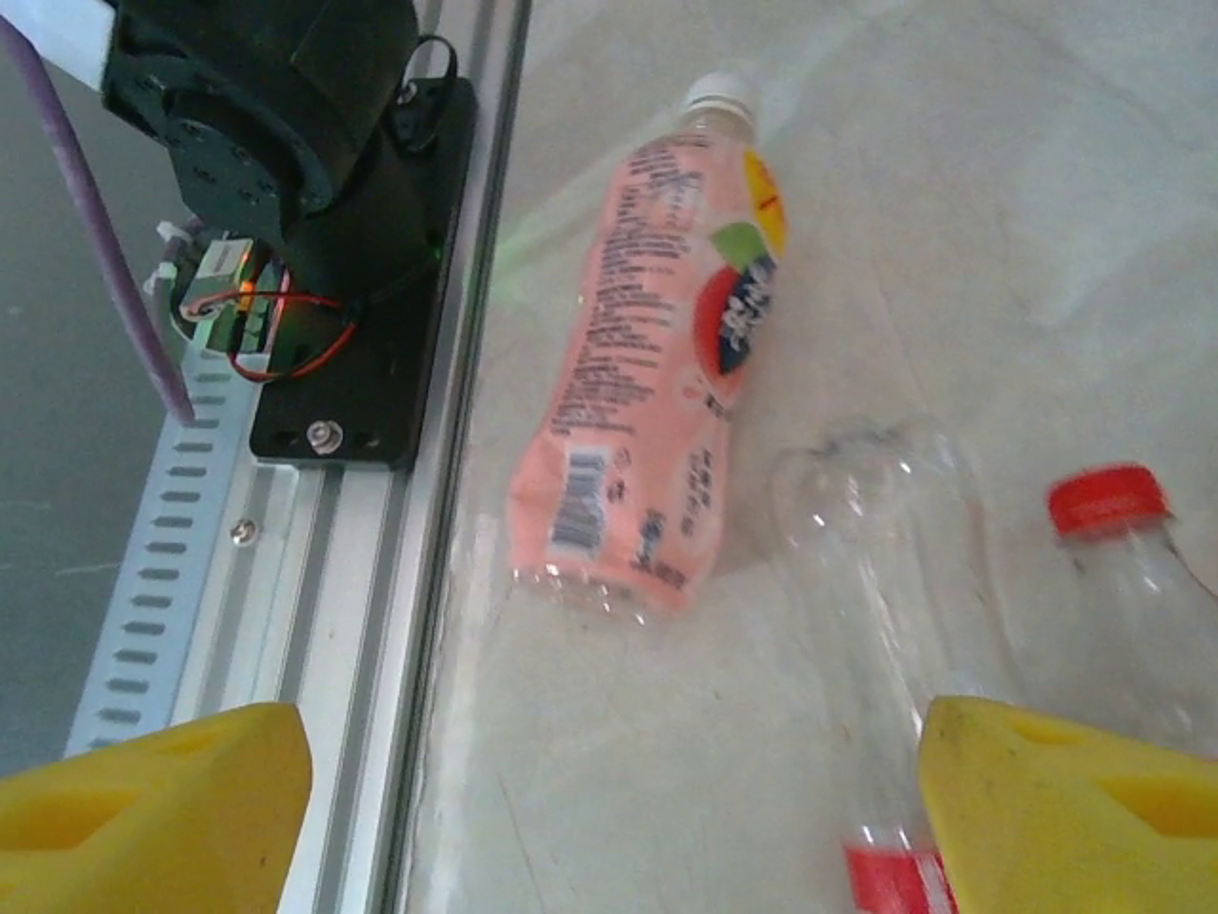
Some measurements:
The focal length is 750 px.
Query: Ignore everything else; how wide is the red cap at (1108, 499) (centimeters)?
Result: 1.9 cm
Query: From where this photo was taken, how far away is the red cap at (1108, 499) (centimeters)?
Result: 21.7 cm
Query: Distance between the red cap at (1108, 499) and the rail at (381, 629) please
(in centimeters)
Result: 24.3 cm
